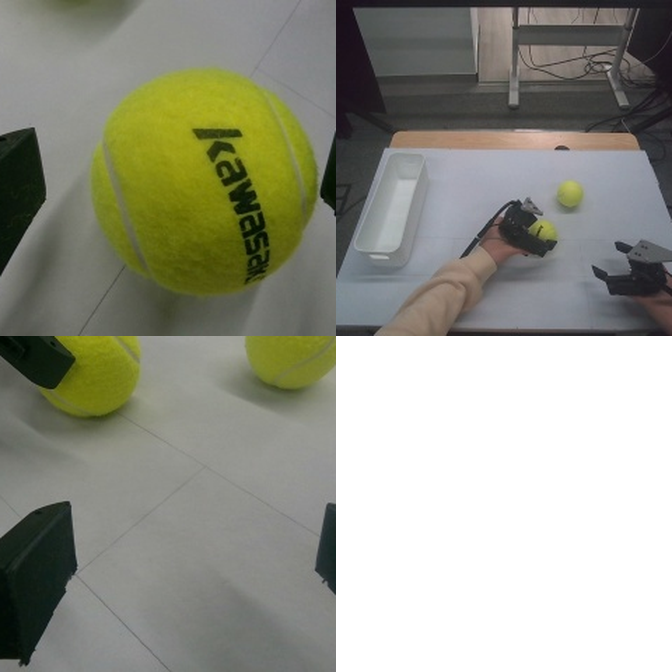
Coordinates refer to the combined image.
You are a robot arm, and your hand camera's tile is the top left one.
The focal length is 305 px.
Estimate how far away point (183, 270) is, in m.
0.069
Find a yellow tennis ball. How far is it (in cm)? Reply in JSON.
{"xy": [203, 182], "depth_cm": 6.3}
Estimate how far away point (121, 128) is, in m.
0.073
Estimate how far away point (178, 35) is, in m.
0.164
